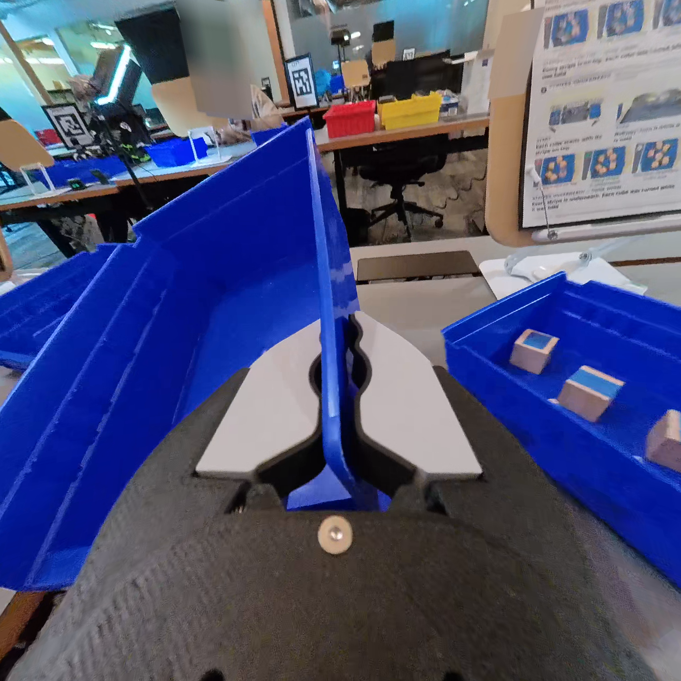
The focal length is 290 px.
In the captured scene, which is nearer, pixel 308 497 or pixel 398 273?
pixel 308 497

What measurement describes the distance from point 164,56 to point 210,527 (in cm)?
208.5

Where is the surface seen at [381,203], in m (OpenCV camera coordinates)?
(0.425, -1.406, 2.937)

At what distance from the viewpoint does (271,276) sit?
31.7 cm

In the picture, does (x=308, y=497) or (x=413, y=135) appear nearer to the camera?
(x=308, y=497)

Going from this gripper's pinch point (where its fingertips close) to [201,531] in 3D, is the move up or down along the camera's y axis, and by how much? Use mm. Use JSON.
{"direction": "down", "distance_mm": 43}

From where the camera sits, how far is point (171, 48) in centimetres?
134.6

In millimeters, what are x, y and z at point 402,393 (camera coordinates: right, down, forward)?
(18, 16, 85)

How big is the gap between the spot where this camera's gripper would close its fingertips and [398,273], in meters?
0.52

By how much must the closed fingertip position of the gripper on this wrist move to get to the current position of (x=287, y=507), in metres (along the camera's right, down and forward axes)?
(-0.025, 0.091, -0.005)

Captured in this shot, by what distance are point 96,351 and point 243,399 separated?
0.21 meters

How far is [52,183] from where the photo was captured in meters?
1.86

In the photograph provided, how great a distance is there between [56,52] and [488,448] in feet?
28.11

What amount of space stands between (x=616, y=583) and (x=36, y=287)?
2.976 ft

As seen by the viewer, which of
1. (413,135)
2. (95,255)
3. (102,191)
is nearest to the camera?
(95,255)

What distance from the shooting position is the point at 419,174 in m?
2.06

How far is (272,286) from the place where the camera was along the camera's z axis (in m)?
0.30

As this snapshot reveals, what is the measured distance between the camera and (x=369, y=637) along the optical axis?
40 millimetres

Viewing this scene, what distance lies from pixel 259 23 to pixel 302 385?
7.53 metres

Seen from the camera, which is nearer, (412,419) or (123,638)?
(123,638)

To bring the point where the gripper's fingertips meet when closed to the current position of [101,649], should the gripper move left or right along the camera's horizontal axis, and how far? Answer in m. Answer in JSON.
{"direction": "left", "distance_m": 0.031}

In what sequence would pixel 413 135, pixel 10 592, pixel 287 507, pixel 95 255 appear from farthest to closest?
pixel 413 135
pixel 95 255
pixel 10 592
pixel 287 507

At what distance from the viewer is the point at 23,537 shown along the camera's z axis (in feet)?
0.51

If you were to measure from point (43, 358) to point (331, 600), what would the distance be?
0.25m

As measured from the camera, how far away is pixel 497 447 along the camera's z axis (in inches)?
2.74

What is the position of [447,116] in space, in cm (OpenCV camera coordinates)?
(58.7, -122.8, 156.4)

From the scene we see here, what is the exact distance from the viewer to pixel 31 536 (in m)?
0.16
